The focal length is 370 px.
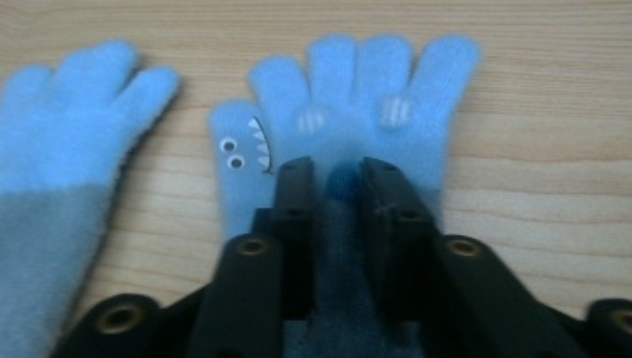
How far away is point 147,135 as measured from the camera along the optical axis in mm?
135

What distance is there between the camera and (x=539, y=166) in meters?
0.124

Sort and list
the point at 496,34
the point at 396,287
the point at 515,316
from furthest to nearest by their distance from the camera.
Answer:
the point at 496,34
the point at 396,287
the point at 515,316

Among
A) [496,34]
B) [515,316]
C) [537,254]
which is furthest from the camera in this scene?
[496,34]

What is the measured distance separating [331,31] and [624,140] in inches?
4.45

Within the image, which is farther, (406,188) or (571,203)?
(571,203)

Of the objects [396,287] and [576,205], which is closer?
[396,287]

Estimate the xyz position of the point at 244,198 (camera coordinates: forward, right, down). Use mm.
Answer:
(99, -19, 5)

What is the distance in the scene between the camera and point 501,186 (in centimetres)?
12.1

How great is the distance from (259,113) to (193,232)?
0.143 feet

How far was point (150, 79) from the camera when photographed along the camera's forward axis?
13.6 cm

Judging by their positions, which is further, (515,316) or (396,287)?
(396,287)

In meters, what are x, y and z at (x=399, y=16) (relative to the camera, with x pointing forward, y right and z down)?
(0.161, 0.036, -0.071)

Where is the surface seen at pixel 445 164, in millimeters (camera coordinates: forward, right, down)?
(114, 39, -4)

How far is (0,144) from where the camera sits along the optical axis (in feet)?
0.400

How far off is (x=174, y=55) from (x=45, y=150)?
0.064 m

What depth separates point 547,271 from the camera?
4.28 inches

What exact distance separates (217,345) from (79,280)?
0.256 ft

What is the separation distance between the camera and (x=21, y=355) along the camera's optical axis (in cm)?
8.7

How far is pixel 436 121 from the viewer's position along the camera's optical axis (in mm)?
110

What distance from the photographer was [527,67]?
0.145m

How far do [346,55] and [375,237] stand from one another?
0.231 feet

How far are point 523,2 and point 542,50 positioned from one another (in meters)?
0.029
